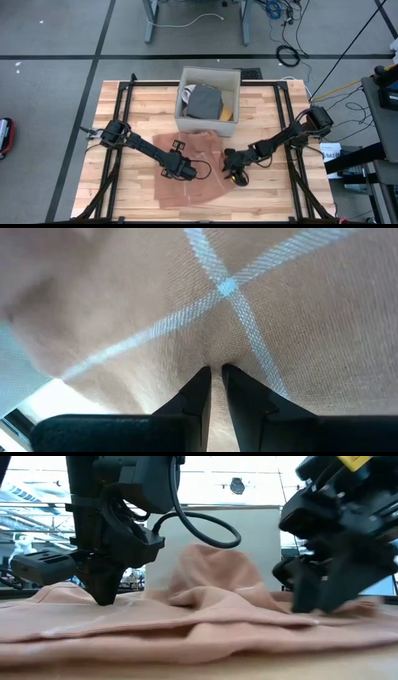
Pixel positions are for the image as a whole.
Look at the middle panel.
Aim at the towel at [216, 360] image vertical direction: up
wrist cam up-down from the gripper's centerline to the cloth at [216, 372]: up: 0.003 m
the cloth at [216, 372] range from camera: 0.108 m
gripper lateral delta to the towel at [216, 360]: left: 0.002 m
